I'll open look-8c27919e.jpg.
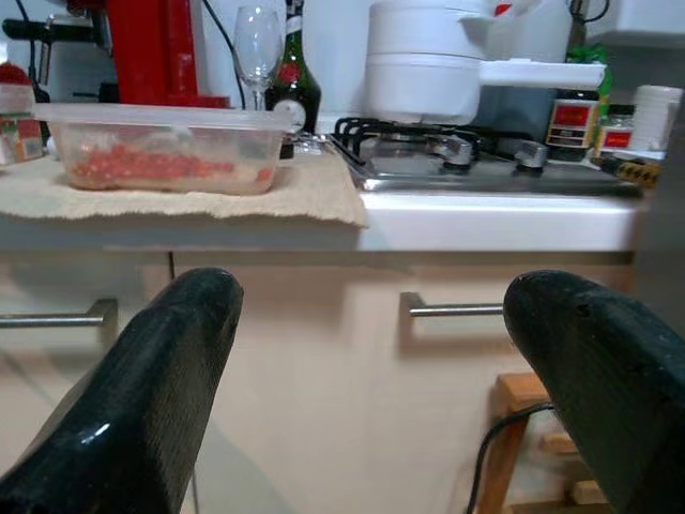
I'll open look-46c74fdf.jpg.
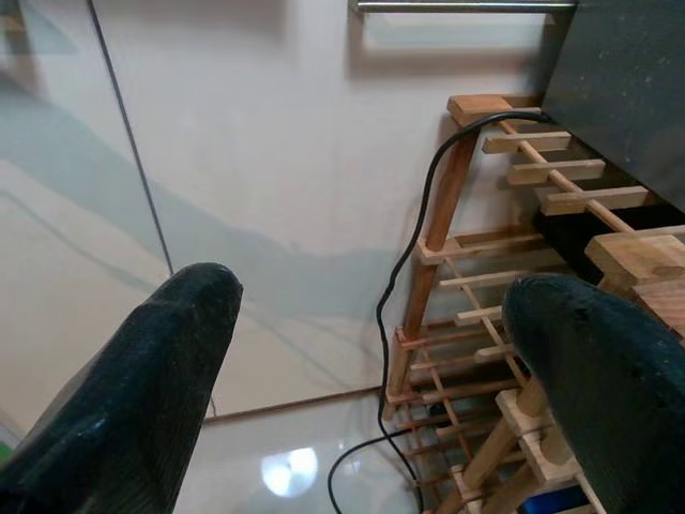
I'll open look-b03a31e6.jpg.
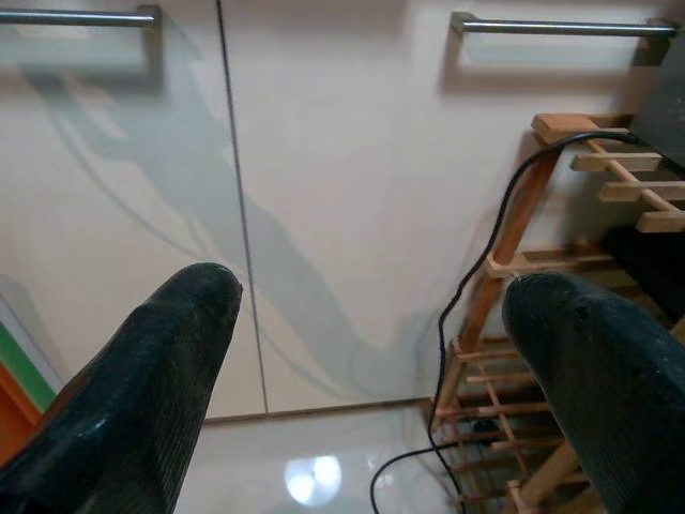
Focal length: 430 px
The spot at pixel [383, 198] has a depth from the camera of 47.8cm.
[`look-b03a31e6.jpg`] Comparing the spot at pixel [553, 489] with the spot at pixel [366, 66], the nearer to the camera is the spot at pixel [366, 66].
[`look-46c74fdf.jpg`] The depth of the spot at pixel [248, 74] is 36.6cm.
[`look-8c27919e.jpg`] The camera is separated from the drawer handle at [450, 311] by 36.1cm.
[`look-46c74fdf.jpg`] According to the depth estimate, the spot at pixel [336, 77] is 38.2cm from the camera.
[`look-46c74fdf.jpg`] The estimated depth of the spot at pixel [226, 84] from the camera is 36.8cm.
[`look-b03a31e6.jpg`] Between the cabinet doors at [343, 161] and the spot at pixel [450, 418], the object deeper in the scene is the spot at pixel [450, 418].
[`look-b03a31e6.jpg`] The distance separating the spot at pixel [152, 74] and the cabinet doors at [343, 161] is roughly 18.7cm.
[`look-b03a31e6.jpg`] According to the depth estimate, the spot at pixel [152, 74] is 36.5cm from the camera.
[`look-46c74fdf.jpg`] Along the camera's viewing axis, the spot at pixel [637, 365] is 6.3cm out.
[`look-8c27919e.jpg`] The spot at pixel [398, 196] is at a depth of 36.7cm.
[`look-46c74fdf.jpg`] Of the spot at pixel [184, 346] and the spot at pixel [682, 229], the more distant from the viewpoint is the spot at pixel [682, 229].
